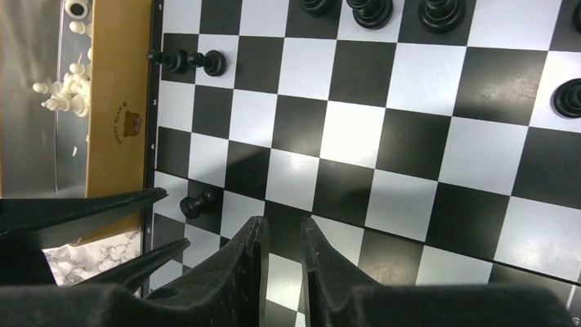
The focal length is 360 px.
Looking at the image, is the small black pawn at pixel (578, 95) situated on the gripper's left or right? Answer: right
Is the gripper going to be short of the small black pawn at pixel (578, 95) even after moving 2 inches in the direction it points? Answer: nope
